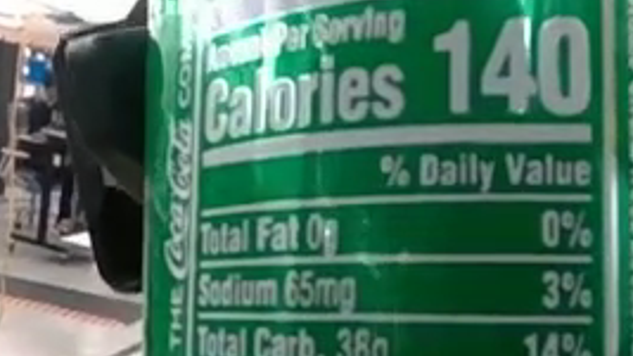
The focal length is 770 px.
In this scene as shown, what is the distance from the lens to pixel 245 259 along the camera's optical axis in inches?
2.41

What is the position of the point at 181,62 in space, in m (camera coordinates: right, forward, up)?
(-0.011, 0.070, 0.010)

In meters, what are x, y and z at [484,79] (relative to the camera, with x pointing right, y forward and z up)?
(0.013, 0.057, 0.007)

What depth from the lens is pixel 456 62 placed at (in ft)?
0.189

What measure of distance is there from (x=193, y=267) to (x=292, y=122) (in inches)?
0.58

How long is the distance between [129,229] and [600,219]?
0.126m

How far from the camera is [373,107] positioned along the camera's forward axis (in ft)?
0.193

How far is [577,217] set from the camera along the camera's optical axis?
0.055 metres

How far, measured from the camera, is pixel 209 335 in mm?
62

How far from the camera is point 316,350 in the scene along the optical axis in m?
0.058

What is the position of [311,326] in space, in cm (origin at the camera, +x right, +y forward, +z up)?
(0.0, 5.8, -1.1)

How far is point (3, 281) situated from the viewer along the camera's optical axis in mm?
4977

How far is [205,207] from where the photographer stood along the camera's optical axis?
6.4 centimetres

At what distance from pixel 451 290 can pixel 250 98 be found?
0.022 m

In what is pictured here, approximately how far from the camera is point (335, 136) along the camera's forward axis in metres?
0.059
